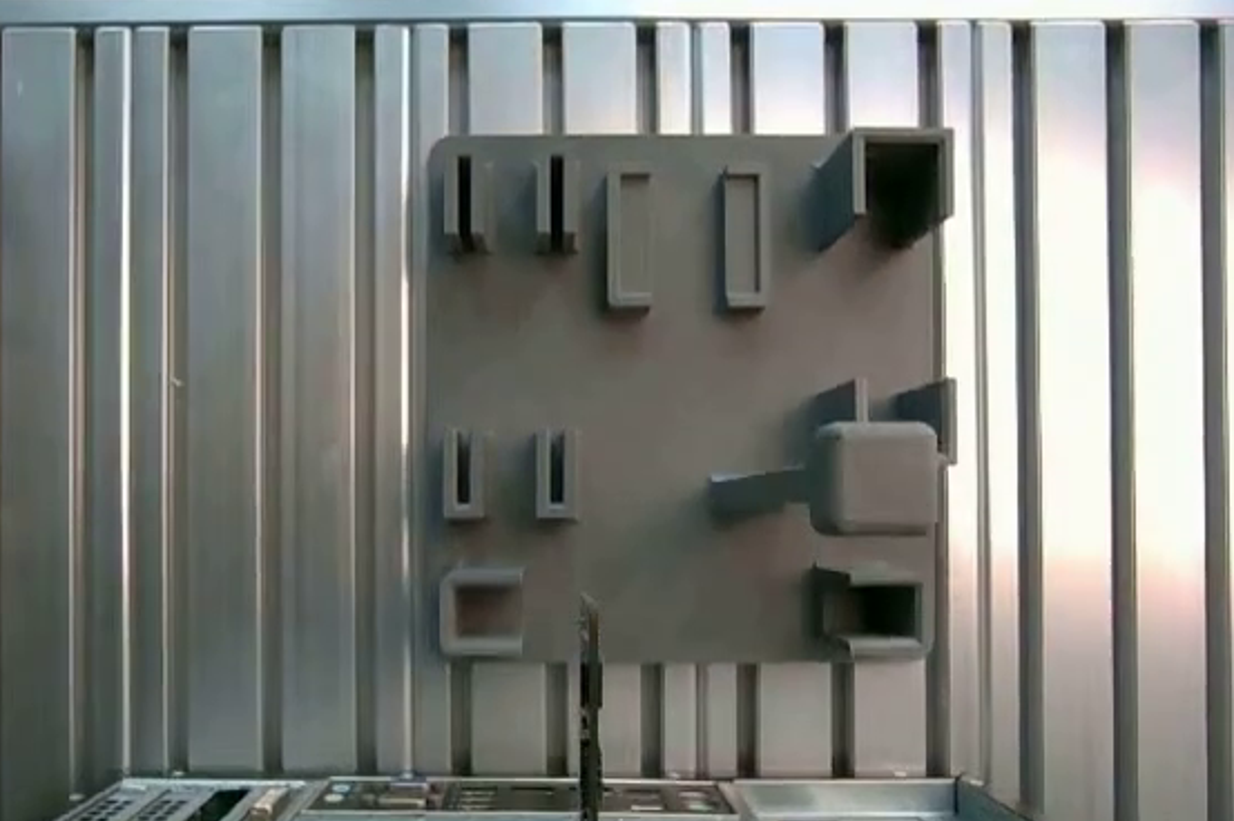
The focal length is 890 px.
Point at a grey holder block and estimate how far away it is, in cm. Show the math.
Position in the image: (887, 181)
Edge pixels: (808, 189), (951, 189)
Apparent size = 951 - 808 = 143 px
Actual size: about 5.6 cm
Depth = focal length * actual size / apparent size = 890 * 5.6 / 143 = 34.9 cm
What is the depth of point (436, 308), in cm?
36.2
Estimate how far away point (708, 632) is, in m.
0.36
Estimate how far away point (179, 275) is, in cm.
36.6
